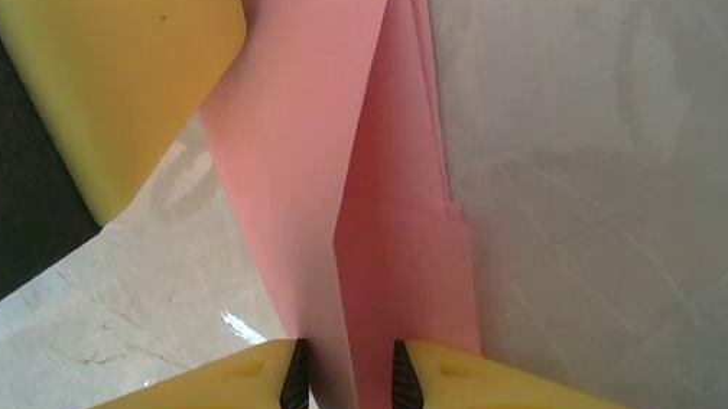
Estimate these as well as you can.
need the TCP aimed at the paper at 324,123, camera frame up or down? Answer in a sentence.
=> Pointing the TCP at the paper at 324,123 means moving it in the image up.
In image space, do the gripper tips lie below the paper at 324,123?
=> Yes.
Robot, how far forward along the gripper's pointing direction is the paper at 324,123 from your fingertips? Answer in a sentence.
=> For the fingertips to be even with the paper at 324,123, the arm must advance 0.7 in.
